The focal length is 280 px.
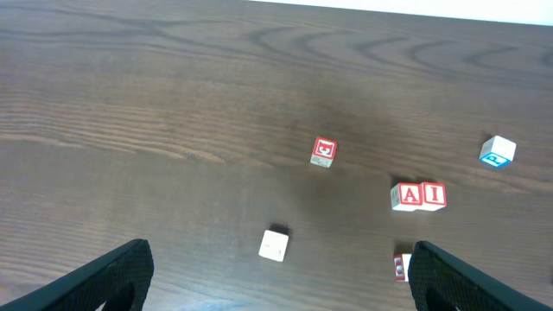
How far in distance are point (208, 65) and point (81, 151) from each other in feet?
0.795

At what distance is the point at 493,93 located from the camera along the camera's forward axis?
0.473m

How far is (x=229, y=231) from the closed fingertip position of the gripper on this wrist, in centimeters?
29.9

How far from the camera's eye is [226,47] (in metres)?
0.506

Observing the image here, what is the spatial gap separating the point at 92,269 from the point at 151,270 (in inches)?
1.22

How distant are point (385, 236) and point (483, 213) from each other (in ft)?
0.483

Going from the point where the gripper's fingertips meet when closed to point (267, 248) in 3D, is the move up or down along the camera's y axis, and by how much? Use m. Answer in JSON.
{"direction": "down", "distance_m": 0.080}

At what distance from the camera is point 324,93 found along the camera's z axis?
1.536ft

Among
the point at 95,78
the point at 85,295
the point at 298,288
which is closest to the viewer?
the point at 85,295

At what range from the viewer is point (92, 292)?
0.067 metres

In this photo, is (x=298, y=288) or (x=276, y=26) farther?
(x=276, y=26)

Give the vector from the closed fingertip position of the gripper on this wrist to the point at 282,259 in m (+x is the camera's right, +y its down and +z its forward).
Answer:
(0.006, 0.102, 0.271)

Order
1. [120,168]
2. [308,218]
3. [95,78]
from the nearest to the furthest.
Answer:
[308,218] → [120,168] → [95,78]

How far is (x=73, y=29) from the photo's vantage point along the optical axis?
519 mm

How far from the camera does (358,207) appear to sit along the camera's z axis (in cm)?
39.4

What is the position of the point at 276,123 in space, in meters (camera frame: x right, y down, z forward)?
(-0.004, -0.050, 0.445)

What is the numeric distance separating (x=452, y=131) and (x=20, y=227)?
0.645 meters

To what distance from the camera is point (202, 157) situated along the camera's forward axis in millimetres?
421

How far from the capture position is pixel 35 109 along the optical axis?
1.475 ft

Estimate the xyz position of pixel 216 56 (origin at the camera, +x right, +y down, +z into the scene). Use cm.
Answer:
(-11.1, -17.6, 49.7)

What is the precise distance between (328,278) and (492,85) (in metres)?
0.432

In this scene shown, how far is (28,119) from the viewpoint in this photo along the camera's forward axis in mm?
442

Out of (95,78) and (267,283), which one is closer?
(267,283)

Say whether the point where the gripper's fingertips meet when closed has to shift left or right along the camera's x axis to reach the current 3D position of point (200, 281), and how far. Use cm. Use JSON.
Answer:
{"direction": "left", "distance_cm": 9.8}

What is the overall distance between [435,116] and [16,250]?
63.5cm

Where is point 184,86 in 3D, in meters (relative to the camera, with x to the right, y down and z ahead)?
(-0.158, -0.116, 0.470)
